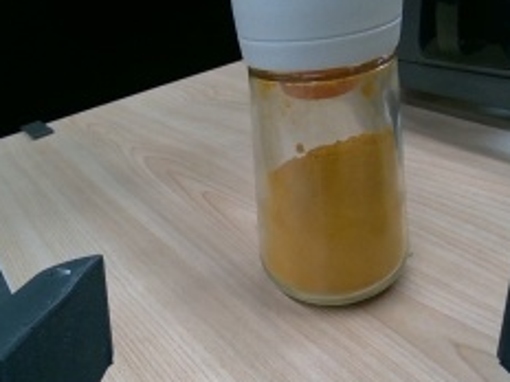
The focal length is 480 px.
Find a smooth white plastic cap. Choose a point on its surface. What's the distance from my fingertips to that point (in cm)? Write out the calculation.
Where the fingertips would meet: pixel (303, 284), depth ≈ 11.2 cm
Smooth white plastic cap: pixel (313, 27), depth ≈ 14.2 cm
Forward = object depth − fingertip depth = 14.2 − 11.2 = 3.0 cm
Right of the fingertips ≈ 0.6 cm
Down from the fingertips ≈ -7.4 cm
Distance = √(forward² + right² + down²) = √(3.0² + 0.6² + (-7.4)²) = 8.0 cm
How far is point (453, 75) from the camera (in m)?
0.319
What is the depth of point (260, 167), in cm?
18.5
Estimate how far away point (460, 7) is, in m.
0.273
